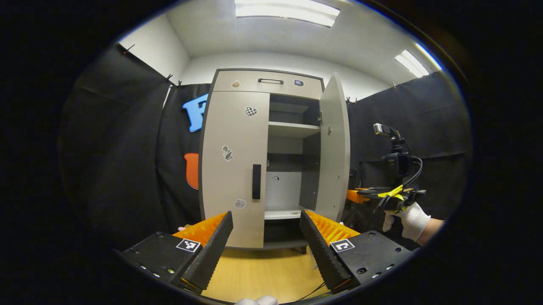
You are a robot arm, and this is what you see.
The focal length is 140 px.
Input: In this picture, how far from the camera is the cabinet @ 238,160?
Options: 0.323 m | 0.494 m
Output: 0.494 m
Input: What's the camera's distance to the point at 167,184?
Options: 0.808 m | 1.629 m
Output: 0.808 m
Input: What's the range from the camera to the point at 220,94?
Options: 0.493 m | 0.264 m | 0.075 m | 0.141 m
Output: 0.493 m
